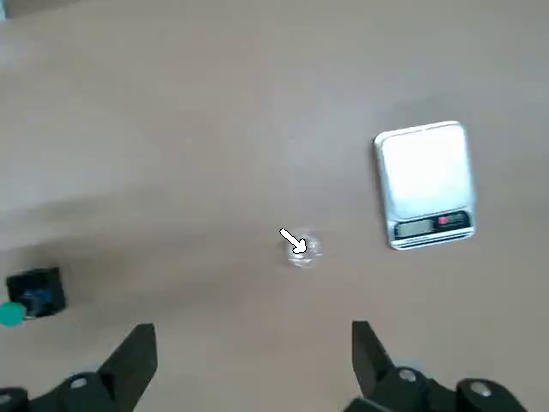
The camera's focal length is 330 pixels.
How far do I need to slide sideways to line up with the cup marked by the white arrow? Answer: right 0.055 metres
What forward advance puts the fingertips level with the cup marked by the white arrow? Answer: 0.424 metres
